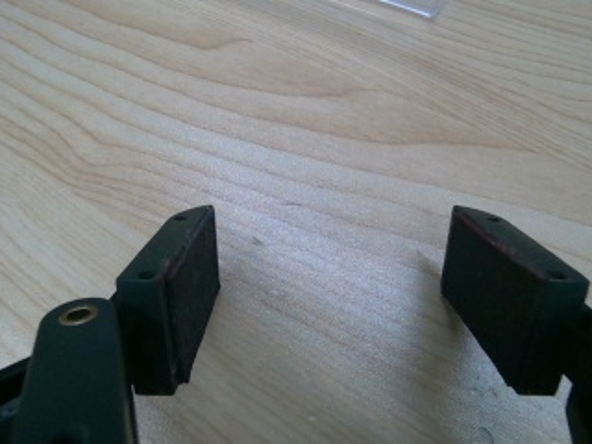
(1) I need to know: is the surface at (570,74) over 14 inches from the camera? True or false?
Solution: False
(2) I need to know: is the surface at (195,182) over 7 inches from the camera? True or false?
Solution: False
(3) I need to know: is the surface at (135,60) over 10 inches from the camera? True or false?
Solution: False
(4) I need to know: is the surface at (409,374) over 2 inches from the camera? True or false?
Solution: True
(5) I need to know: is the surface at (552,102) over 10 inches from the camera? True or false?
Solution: False
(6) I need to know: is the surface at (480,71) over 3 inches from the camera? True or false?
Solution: True
